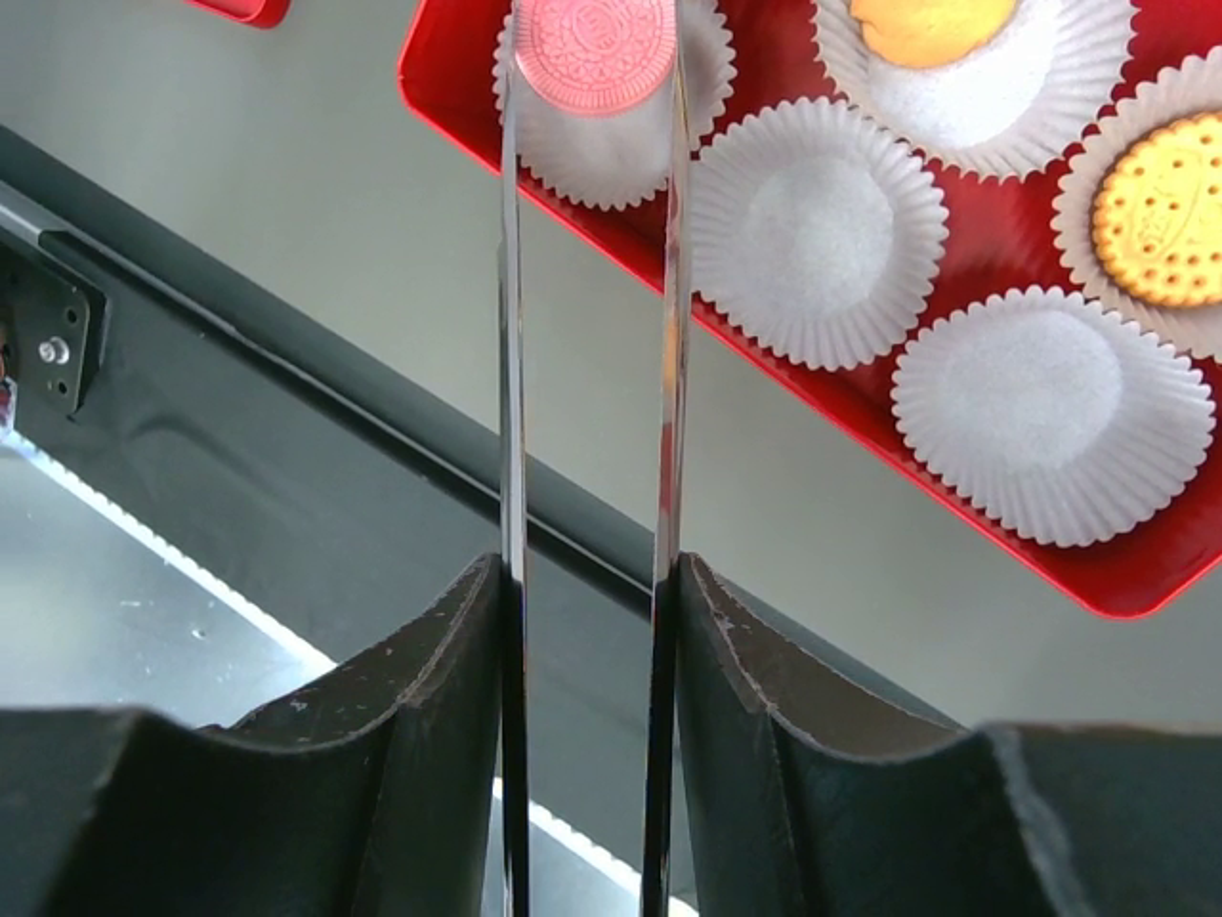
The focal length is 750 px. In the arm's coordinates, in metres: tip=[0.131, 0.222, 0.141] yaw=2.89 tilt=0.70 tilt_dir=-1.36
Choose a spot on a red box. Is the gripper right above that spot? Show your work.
Red box: pixel (999, 247)
Going straight down, the gripper lands at: (728, 433)
Offset right in the image ≈ 0.080 m
Offset up in the image ≈ 0.065 m
Image right, in the arm's axes = (cos(yaw), sin(yaw)) = (cos(2.89), sin(2.89)) = (-0.969, 0.249)
Image up, in the arm's axes = (-sin(yaw), cos(yaw)) = (-0.249, -0.969)
Move = offset right × image right + offset up × image up = 0.080 × (-0.969, 0.249) + 0.065 × (-0.249, -0.969) = (-0.094, -0.043) m
Target = tip + move = (0.131, 0.222) + (-0.094, -0.043) = (0.037, 0.179) m
Distance to move = √((-0.094)² + (-0.043)²) = 0.103 m
Lined up (within 0.02 m)? 0.103 ≥ 0.02, so no
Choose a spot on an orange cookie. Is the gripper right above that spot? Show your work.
Orange cookie: pixel (1156, 224)
Going straight down, the gripper lands at: (728, 433)
Offset right in the image ≈ 0.116 m
Offset up in the image ≈ 0.070 m
Image right, in the arm's axes = (cos(yaw), sin(yaw)) = (cos(2.89), sin(2.89)) = (-0.969, 0.249)
Image up, in the arm's axes = (-sin(yaw), cos(yaw)) = (-0.249, -0.969)
Move = offset right × image right + offset up × image up = 0.116 × (-0.969, 0.249) + 0.070 × (-0.249, -0.969) = (-0.130, -0.039) m
Target = tip + move = (0.131, 0.222) + (-0.130, -0.039) = (0.001, 0.183) m
Distance to move = √((-0.130)² + (-0.039)²) = 0.136 m
Lined up (within 0.02 m)? 0.136 ≥ 0.02, so no
